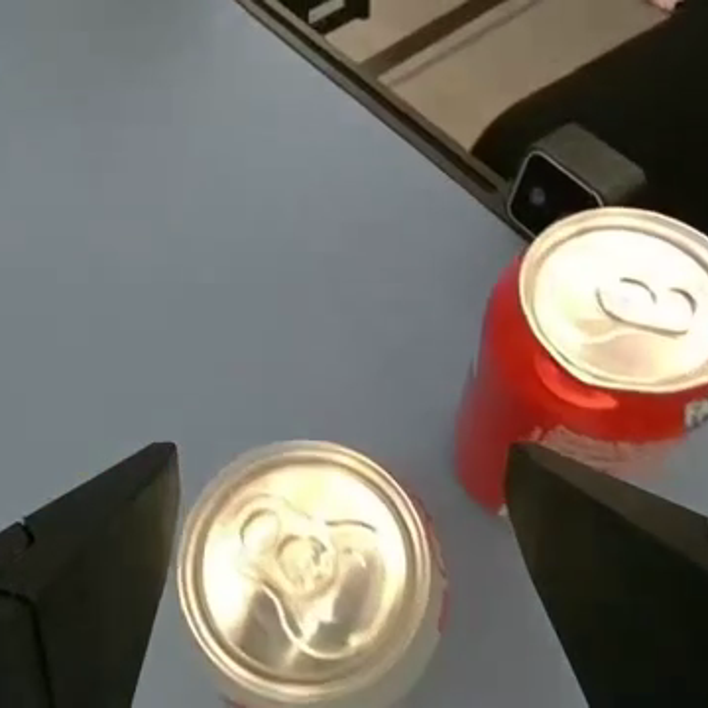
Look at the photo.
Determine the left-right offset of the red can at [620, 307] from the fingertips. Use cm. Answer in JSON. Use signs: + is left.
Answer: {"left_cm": -7.6}
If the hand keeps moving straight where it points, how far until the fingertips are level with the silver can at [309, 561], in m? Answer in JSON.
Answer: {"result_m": 0.018}
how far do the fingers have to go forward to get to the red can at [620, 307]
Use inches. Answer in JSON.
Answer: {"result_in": 2.4}
